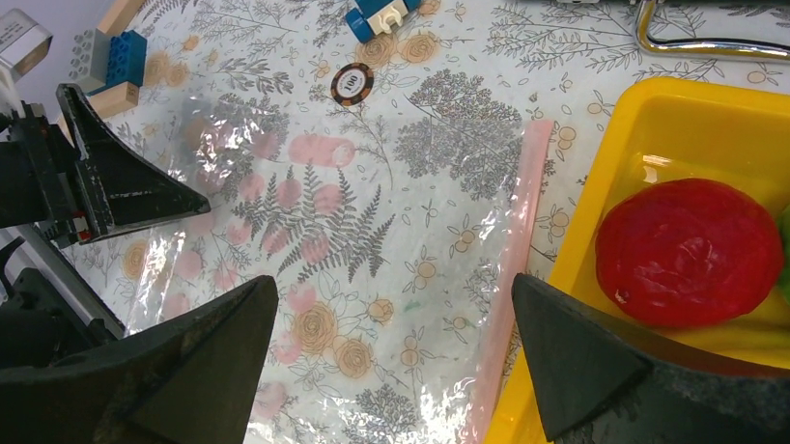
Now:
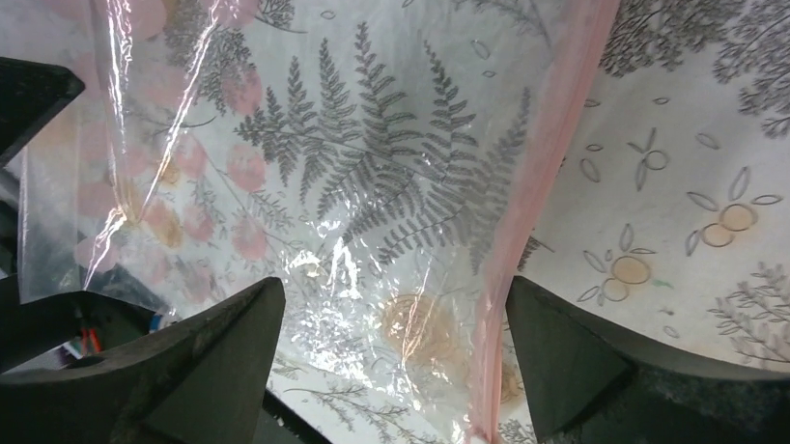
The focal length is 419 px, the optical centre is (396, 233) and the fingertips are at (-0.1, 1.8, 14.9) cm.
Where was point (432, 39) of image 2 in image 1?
[341, 164]
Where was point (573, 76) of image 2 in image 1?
[398, 179]
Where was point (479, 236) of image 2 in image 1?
[354, 259]
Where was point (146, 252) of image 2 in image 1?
[139, 295]
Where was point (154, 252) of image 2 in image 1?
[144, 297]
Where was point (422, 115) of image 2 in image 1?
[332, 198]
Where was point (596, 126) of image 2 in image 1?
[408, 199]
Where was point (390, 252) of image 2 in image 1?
[304, 275]
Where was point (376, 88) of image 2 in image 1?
[312, 186]
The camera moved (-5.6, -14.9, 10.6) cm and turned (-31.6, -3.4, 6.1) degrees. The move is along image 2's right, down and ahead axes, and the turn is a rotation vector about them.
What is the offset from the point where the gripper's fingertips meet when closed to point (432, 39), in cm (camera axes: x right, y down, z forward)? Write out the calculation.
Same point in image 1: (341, 164)
Lens distortion: small
Corrected for the turn = (341, 164) rotated by (31.6, 3.4, -6.1) degrees = (330, -120)
Parallax in y = -120 − 39 = -159 px
Pixels from centre = -120 − 233 = -353 px
Depth = (focal length × move down − pixels from centre × move ahead) ÷ parallax = (419 × (-14.9) − (-353) × 10.6) ÷ (-159) = (-6243.1 − (-3741.8)) ÷ (-159) = -2501.3 ÷ (-159) = 15.7 cm
Right of the camera = (x − centre x) × depth ÷ focal length = (432 − 396) × 15.7 ÷ 419 = 1.3 cm
Down from the camera = (y − centre y) × depth ÷ focal length = (39 − 233) × 15.7 ÷ 419 = -7.3 cm
From the fingertips = (right, down, depth) − fingertips = (1.3, -7.3, 15.7) − (-0.1, 1.8, 14.9) = (1.4, -9.1, 0.8) cm
Is that point where the fingertips would close? no
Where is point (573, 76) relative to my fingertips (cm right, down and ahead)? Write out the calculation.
Same point in image 1: (398, 179)
Lens distortion: small
Corrected for the turn = (398, 179) rotated by (31.6, 3.4, -6.1) degrees = (405, -107)
Parallax in y = -107 − 76 = -183 px
Pixels from centre = -107 − 233 = -340 px
Depth = (focal length × move down − pixels from centre × move ahead) ÷ parallax = (419 × (-14.9) − (-340) × 10.6) ÷ (-183) = (-6243.1 − (-3604)) ÷ (-183) = -2639.1 ÷ (-183) = 14.4 cm
Right of the camera = (x − centre x) × depth ÷ focal length = (573 − 396) × 14.4 ÷ 419 = 6.1 cm
Down from the camera = (y − centre y) × depth ÷ focal length = (76 − 233) × 14.4 ÷ 419 = -5.4 cm
From the fingertips = (right, down, depth) − fingertips = (6.1, -5.4, 14.4) − (-0.1, 1.8, 14.9) = (6.2, -7.2, -0.5) cm
Is that point where the fingertips would close? no
